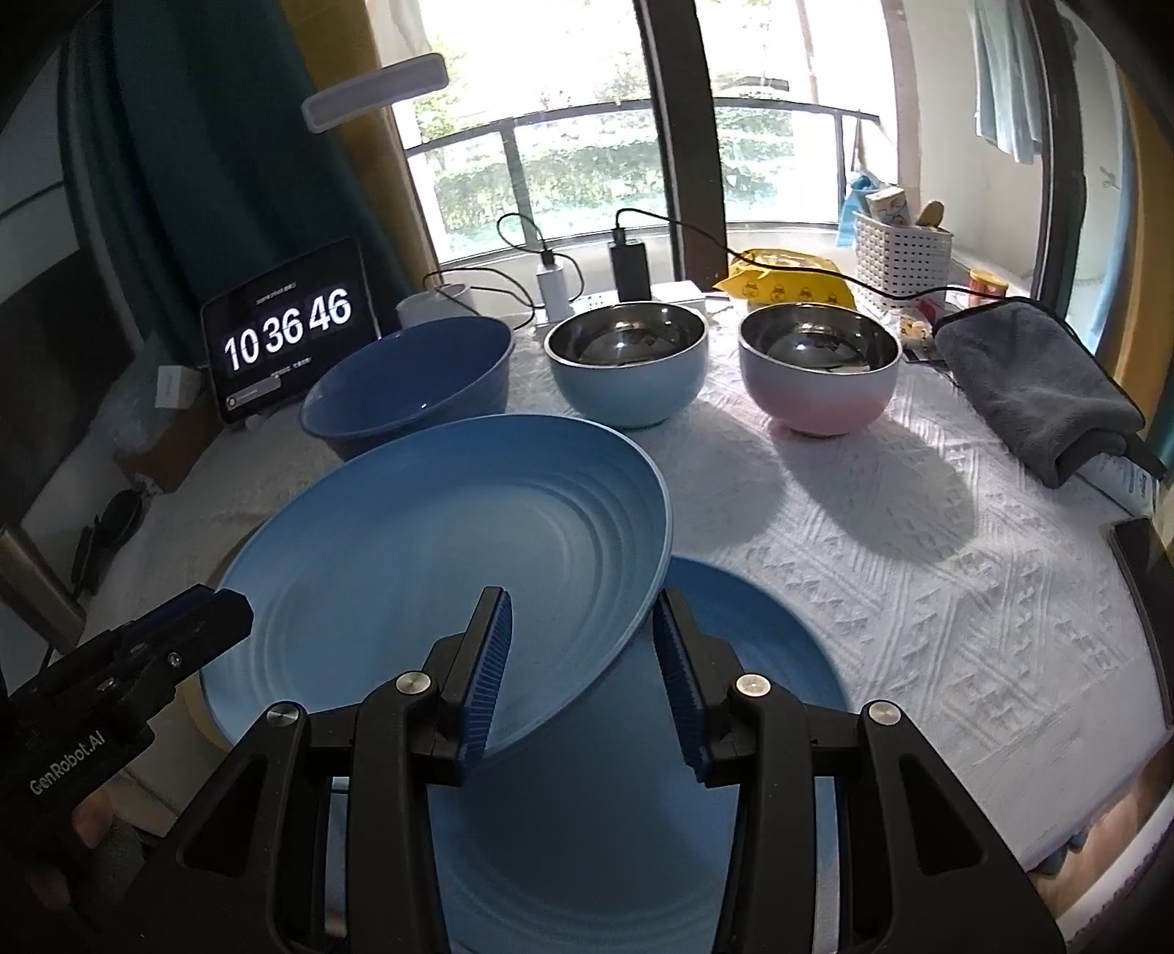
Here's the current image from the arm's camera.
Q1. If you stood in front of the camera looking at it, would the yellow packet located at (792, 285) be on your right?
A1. No

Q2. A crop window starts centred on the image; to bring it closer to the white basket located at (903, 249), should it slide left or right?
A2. Right

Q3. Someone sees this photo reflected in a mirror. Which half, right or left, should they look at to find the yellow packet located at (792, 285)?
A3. Left

